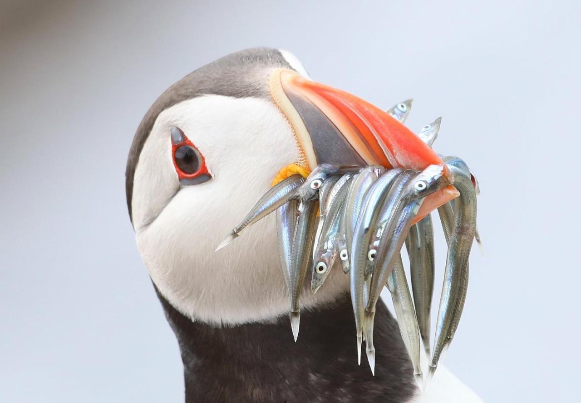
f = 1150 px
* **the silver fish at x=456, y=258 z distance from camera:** 263 millimetres
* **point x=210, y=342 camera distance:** 303 millimetres
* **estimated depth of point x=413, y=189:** 246 millimetres
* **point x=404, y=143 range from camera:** 257 millimetres
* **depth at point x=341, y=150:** 265 millimetres
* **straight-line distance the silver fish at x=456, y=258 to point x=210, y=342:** 75 millimetres
